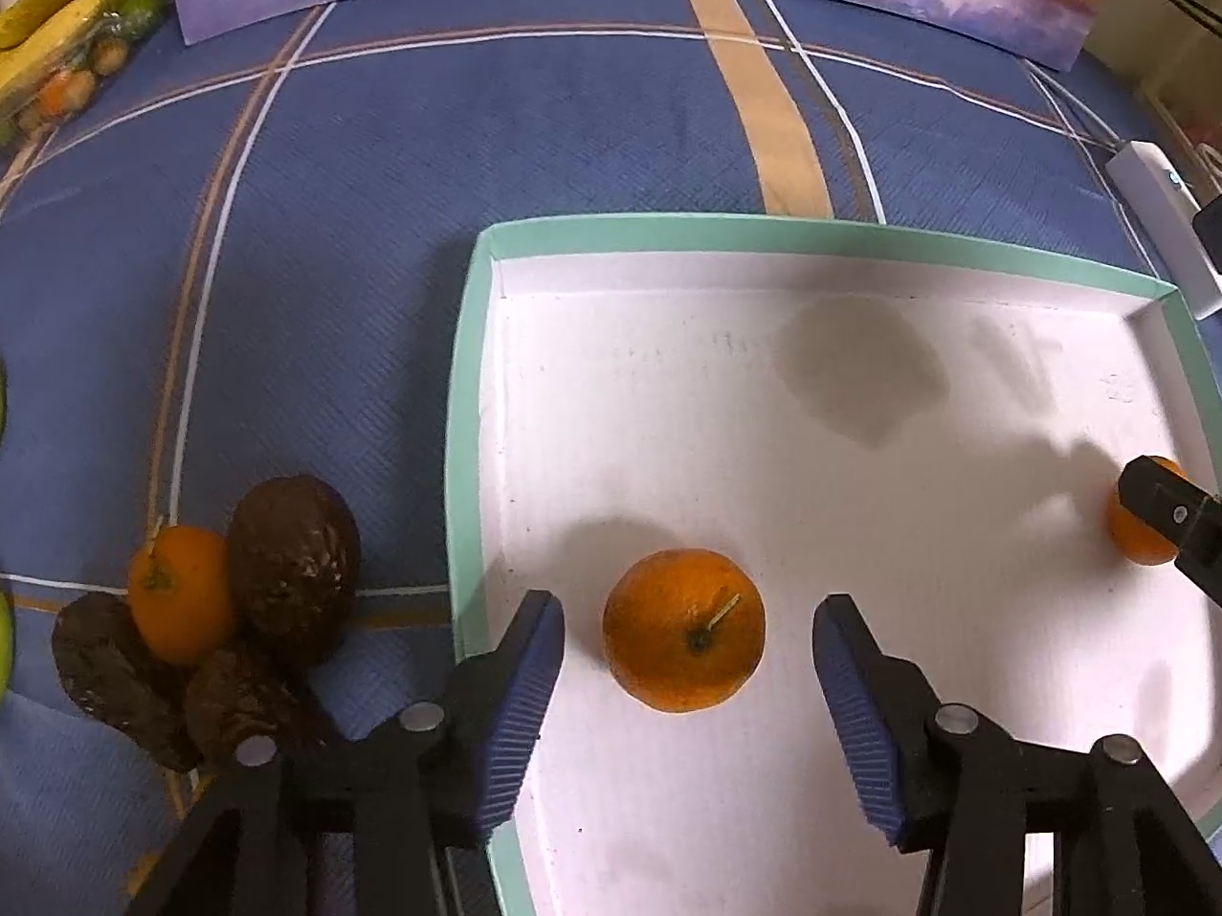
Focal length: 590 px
Prompt: How wide does the round orange tangerine at 680,614 measure?
A. 7.1cm
B. 31.9cm
C. 15.1cm
D. 3.4cm
Response: D

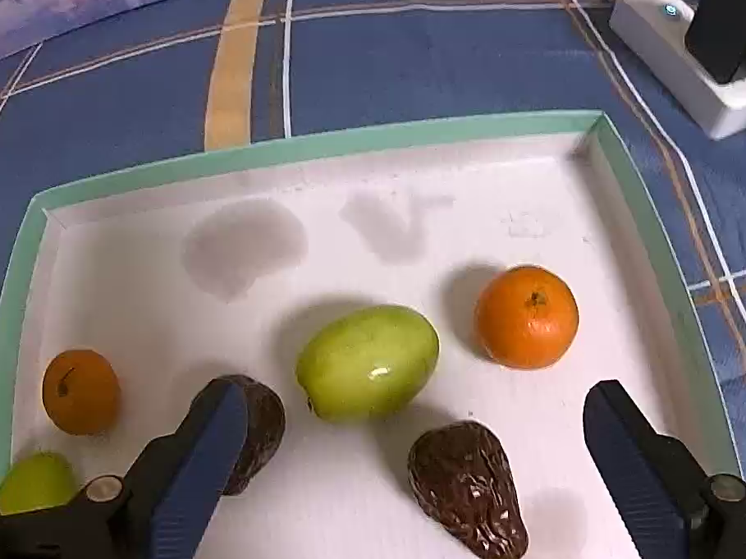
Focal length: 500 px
Prompt: How wide does the orange at 525,319 measure?
A. 3.7cm
B. 6.7cm
Response: A

